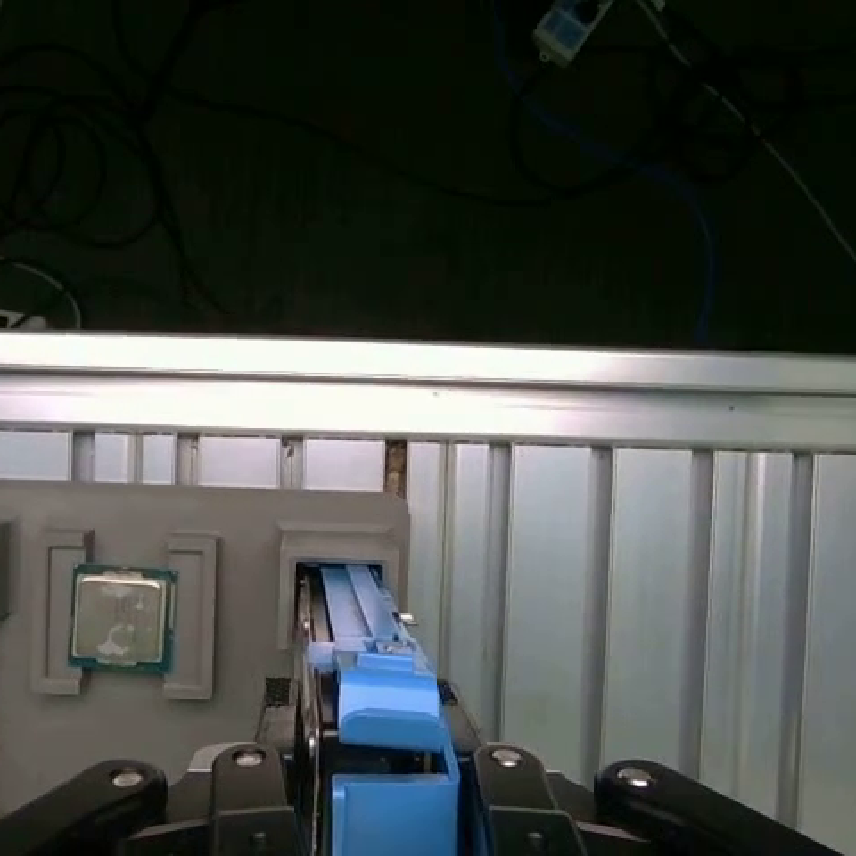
Operator: A curtain drawn across the picture starting from the right side would cover which first, the square processor chip near (x=122, y=619) or the disk?
Robot: the disk
Operator: For the disk to have a larger x coordinate than the square processor chip near (x=122, y=619), which way must the x-axis increase across the image: left or right?
Robot: right
